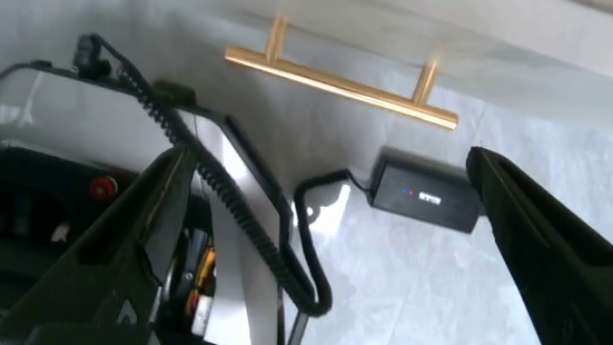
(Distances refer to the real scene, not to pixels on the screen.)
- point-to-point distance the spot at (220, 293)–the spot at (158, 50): 43.2 cm
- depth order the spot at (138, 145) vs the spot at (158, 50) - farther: the spot at (158, 50)
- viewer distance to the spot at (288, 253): 50.1 cm
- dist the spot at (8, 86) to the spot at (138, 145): 15.6 cm
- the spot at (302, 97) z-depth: 66.4 cm
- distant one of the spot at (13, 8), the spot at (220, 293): the spot at (13, 8)
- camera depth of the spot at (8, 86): 40.7 cm
